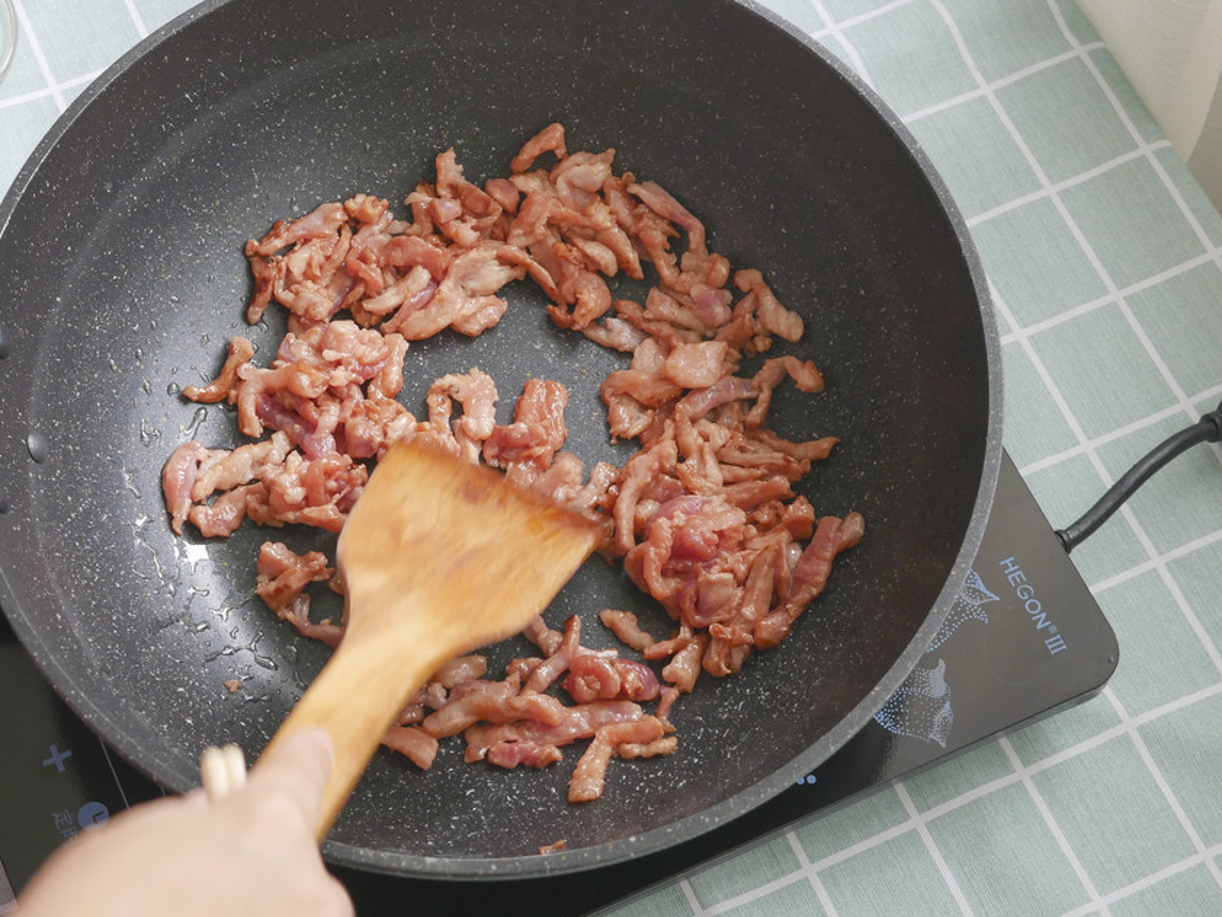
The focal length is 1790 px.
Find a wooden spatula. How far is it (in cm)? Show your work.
Location: (429, 592)
Opposite edges: (318, 837), (507, 483)
Apparent size = √((507 − 318)² + (837 − 483)²) = 401 px
Actual size ≈ 11.8 cm
Depth = focal length × actual size / apparent size = 1790 × 11.8 / 401 = 52.7 cm
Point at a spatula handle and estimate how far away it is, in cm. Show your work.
Location: (355, 708)
Opposite edges: (318, 842), (390, 638)
Apparent size = √((390 − 318)² + (842 − 638)²) = 216 px
Actual size ≈ 5.9 cm
Depth = focal length × actual size / apparent size = 1790 × 5.9 / 216 = 48.9 cm
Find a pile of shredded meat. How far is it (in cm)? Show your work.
Location: (657, 403)
Opposite edges: (262, 237), (789, 628)
Apparent size = √((789 − 262)² + (628 − 237)²) = 656 px
Actual size ≈ 21.9 cm
Depth = focal length × actual size / apparent size = 1790 × 21.9 / 656 = 59.8 cm
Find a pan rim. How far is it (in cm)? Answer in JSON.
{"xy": [549, 859], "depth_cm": 46.8}
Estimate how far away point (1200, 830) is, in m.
0.54
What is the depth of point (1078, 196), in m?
0.63
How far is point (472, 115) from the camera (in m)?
0.62
